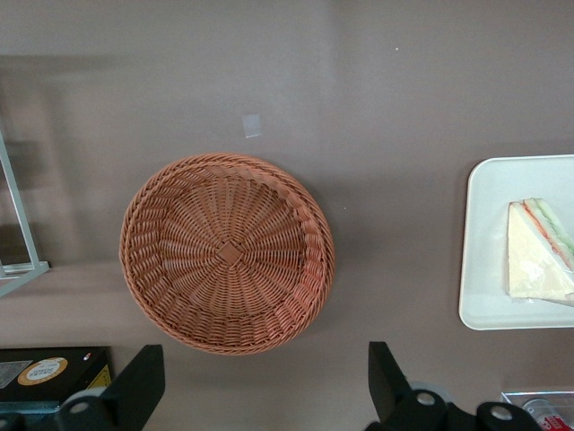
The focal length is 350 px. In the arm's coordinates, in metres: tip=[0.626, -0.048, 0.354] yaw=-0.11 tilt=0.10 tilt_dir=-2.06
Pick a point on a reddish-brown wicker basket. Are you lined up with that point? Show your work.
Reddish-brown wicker basket: at (228, 255)
Where the gripper would land: (288, 197)
Offset right in the picture ≈ -0.092 m
Offset up in the picture ≈ -0.092 m
Picture right, in the arm's axes = (cos(yaw), sin(yaw)) = (cos(-0.11), sin(-0.11)) = (0.994, -0.110)
Picture up, in the arm's axes = (-sin(yaw), cos(yaw)) = (0.110, 0.994)
Move = offset right * picture right + offset up * picture up = -0.092 * (0.994, -0.110) + (-0.092) * (0.110, 0.994) = (-0.102, -0.081) m
Goal = tip + move = (0.626, -0.048) + (-0.102, -0.081) = (0.524, -0.129) m
Length of the move = sqrt((-0.102)^2 + (-0.081)^2) = 0.130 m
Lined up (within 0.02 m)? 0.130 >= 0.02, so no
